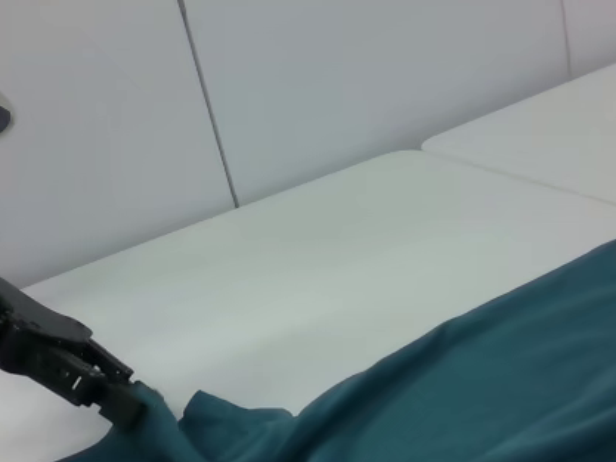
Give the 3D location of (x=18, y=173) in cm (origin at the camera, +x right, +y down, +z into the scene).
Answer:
(-24.7, -4.9, 75.8)

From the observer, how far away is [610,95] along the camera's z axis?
855 millimetres

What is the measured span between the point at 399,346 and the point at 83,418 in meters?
0.195

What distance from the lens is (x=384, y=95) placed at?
2.854ft

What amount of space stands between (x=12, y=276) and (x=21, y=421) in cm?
25.8

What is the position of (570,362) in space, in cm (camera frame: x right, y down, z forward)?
(13.1, 6.6, 45.6)

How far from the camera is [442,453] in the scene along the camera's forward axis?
40.9 cm

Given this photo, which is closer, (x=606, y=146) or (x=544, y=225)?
(x=544, y=225)

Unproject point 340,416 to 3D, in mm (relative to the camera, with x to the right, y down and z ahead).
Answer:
(16, 92, 441)

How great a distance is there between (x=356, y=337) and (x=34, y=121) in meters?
0.370

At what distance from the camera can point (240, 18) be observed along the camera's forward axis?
79.5cm

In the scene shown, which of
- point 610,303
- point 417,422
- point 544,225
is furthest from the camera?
point 544,225

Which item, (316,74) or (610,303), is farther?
(316,74)

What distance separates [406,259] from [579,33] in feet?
1.394

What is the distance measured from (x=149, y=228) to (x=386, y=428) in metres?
0.445

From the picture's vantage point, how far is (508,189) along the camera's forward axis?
0.706 meters

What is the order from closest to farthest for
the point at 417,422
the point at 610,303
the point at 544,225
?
the point at 417,422
the point at 610,303
the point at 544,225

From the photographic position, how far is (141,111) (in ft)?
2.574

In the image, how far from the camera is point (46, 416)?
544mm

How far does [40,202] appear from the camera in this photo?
2.534ft

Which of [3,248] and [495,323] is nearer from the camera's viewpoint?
[495,323]

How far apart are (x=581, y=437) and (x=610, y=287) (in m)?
0.144

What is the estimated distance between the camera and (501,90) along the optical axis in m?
0.918
